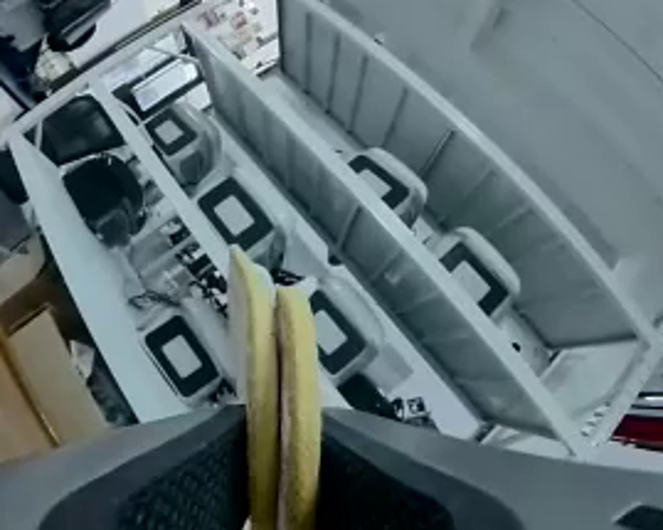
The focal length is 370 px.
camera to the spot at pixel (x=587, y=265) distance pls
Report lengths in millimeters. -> 1068 millimeters
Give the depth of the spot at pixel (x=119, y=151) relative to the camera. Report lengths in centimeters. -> 154.5 centimeters
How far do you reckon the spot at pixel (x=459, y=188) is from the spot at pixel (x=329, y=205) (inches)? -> 19.8 inches
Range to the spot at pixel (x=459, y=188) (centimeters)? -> 140.3 centimeters
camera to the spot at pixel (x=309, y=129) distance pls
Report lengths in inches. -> 42.3 inches
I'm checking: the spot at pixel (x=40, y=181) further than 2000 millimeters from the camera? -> no
